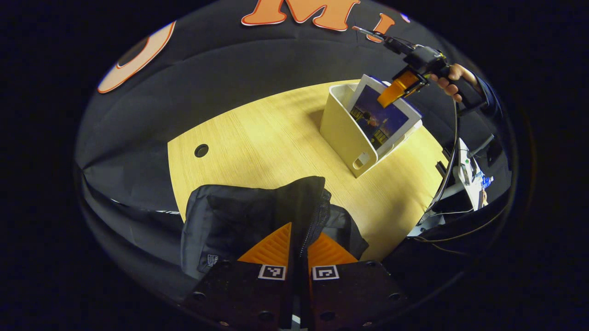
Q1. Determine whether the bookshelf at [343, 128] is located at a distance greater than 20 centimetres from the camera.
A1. Yes

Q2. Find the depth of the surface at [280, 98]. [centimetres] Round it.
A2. Around 58 centimetres

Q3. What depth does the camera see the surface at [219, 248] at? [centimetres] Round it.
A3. Around 26 centimetres

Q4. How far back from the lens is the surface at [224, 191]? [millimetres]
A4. Around 340 millimetres

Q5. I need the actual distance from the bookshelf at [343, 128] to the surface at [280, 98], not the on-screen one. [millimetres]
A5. Around 365 millimetres

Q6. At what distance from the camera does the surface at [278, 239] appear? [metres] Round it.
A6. Around 0.11 metres

